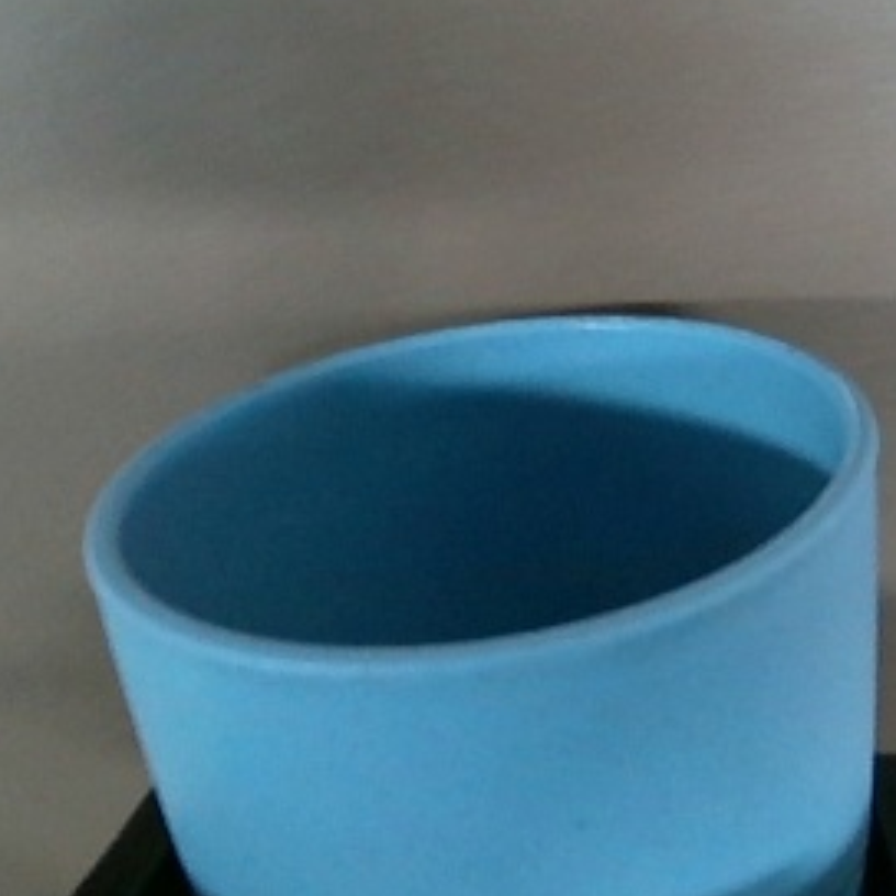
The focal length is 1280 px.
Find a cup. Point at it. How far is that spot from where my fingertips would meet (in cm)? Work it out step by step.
Where the fingertips would meet: pixel (546, 798), depth: about 16.4 cm
Cup: pixel (495, 611), depth: about 16.3 cm
Forward = object depth - fingertip depth = 16.3 - 16.4 = -0.1 cm
Right of the fingertips: about -0.6 cm
Down from the fingertips: about -2.5 cm
Straight-line distance = sqrt(forward^2 + right^2 + down^2) = sqrt((-0.1)^2 + (-0.6)^2 + (-2.5)^2) = 2.6 cm
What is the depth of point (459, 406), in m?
0.155
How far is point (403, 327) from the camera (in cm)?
17.5
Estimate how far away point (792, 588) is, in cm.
10.3
